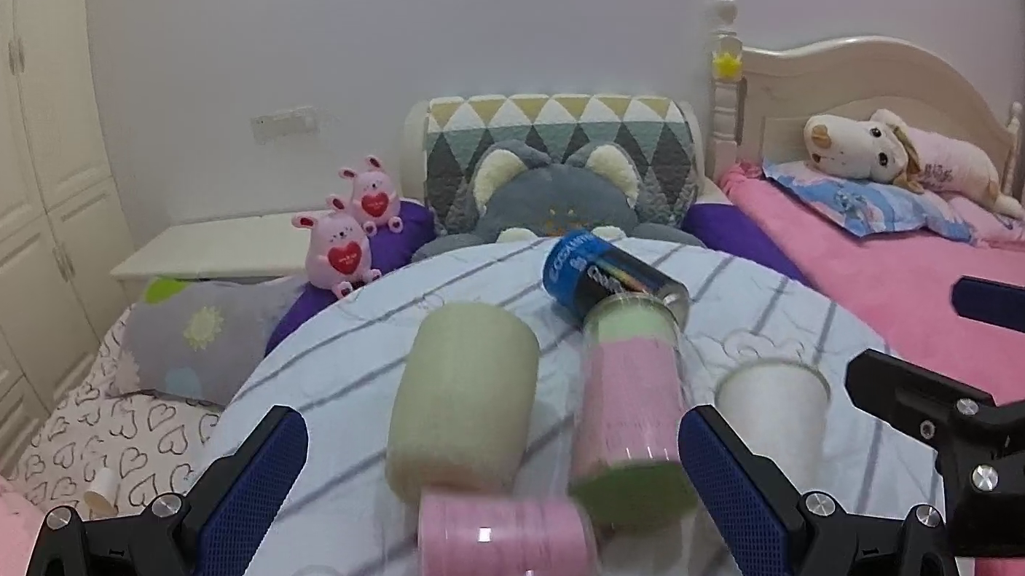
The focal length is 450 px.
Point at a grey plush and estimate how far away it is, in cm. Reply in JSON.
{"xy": [554, 199], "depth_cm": 90.0}
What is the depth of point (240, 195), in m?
1.35
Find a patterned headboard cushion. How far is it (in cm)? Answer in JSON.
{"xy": [647, 127], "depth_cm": 99.4}
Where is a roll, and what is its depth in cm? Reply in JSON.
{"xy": [465, 397], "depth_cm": 20.8}
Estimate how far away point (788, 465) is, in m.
0.16
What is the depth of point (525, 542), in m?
0.15
